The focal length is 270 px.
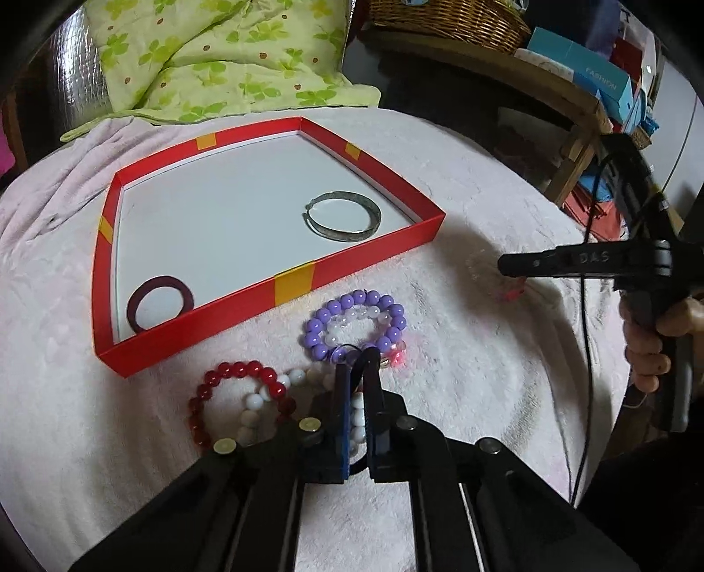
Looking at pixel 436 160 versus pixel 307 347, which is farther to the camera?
pixel 436 160

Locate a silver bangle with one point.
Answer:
(343, 217)

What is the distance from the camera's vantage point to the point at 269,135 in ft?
1.010

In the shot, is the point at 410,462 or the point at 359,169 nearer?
the point at 410,462

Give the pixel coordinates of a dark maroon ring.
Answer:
(161, 305)

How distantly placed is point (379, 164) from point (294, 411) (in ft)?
0.770

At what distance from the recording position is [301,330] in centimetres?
16.0

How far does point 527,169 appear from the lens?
2.113 feet

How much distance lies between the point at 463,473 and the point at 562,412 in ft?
0.503

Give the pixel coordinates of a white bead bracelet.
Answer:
[282,396]

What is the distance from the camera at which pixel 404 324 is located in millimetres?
163

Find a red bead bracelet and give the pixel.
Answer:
(240, 403)

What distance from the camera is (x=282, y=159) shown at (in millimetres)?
274

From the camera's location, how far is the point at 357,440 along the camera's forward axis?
0.403 feet

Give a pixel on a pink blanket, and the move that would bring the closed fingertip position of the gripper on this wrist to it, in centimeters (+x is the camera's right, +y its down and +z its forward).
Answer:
[462, 335], offset (7.7, -1.2, 4.5)

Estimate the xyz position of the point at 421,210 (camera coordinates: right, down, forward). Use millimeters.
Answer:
(62, -83, 227)

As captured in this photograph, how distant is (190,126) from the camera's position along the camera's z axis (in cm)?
37.2

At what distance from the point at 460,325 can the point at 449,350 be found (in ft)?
0.080

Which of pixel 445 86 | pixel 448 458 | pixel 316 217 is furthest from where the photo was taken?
pixel 445 86

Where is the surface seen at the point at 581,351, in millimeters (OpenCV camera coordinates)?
(218, 47, 184)

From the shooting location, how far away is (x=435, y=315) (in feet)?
0.594

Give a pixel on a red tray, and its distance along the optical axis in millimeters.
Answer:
(352, 269), 184 millimeters

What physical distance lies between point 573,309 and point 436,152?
0.327 metres
